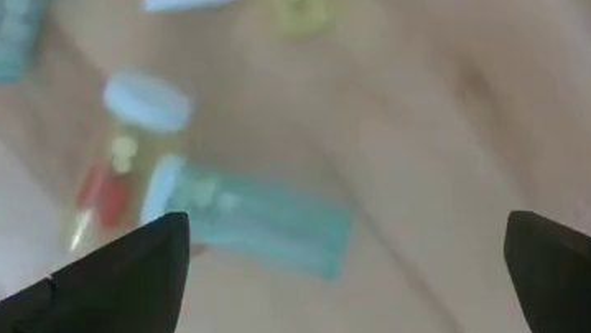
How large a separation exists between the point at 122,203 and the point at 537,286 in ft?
0.458

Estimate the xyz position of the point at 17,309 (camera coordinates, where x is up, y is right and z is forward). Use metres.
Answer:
(-0.017, -0.034, 0.066)

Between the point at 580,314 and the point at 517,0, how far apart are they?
0.350ft

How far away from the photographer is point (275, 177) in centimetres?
18.3

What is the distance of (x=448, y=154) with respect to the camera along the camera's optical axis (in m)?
0.175

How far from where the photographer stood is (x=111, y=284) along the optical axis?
74mm

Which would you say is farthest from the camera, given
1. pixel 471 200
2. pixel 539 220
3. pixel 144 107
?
pixel 471 200

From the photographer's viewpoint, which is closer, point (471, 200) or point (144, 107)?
point (144, 107)

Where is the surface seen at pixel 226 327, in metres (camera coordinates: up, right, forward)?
(-0.060, -0.026, 0.204)

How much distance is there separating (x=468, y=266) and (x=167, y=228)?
4.90 inches

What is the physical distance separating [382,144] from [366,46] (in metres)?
0.032

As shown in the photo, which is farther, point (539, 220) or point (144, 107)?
point (144, 107)

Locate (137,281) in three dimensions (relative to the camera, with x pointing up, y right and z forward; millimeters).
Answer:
(-17, -24, 81)

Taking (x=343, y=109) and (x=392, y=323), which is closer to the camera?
(x=343, y=109)

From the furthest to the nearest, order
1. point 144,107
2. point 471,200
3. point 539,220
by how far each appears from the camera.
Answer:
1. point 471,200
2. point 144,107
3. point 539,220

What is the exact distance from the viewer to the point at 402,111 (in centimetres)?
17.2

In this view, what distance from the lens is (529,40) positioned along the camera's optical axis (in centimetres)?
16.1

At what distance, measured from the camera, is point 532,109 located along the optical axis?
167 mm

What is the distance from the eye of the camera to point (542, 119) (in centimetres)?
16.8

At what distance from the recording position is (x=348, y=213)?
0.605 feet

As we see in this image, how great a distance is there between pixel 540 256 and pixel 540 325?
12mm

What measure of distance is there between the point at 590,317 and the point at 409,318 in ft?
0.392

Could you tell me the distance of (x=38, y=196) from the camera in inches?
7.71
